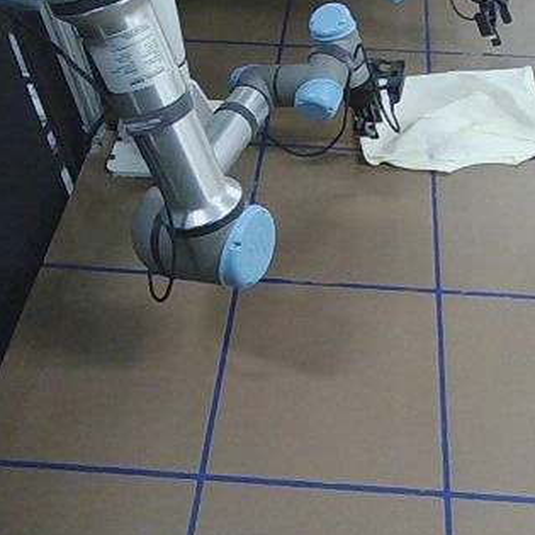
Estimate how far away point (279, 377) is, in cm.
112.3
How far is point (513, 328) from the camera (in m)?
1.19
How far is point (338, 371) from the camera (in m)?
1.13
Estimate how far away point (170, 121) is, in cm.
73.0
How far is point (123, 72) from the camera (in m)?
0.69
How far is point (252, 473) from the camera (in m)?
1.02
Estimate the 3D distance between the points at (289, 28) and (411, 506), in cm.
135.3
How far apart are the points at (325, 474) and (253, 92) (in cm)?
66.7
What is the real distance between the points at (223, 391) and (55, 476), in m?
0.30
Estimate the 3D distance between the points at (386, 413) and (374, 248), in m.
0.37
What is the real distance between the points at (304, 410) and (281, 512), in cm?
17.9
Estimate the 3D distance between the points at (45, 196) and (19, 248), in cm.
15.7
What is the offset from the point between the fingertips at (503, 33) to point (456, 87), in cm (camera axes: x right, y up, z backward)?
-11.0, -12.2, -3.7
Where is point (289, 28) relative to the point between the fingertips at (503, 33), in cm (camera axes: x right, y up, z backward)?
-54.0, 10.2, -20.5
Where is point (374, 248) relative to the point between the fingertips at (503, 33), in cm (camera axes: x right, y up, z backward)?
-34.1, -55.5, 25.7
